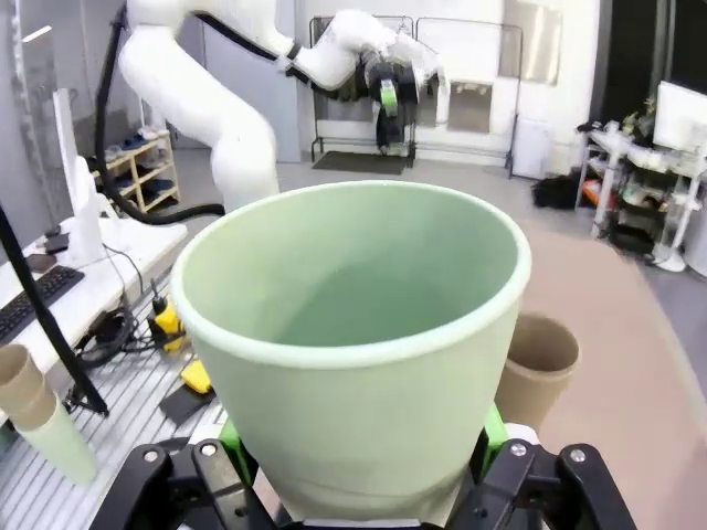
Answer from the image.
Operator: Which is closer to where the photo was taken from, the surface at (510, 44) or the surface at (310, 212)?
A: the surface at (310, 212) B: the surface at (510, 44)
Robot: A
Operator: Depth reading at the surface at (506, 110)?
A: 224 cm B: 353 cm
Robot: B
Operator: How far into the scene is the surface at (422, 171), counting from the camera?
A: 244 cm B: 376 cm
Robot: B
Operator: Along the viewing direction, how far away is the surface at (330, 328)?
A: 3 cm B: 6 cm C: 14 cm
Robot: C
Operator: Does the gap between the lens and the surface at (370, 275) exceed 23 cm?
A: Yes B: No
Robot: B
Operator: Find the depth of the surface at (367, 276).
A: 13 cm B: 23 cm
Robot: A
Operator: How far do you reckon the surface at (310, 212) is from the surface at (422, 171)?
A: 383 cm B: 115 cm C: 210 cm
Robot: A
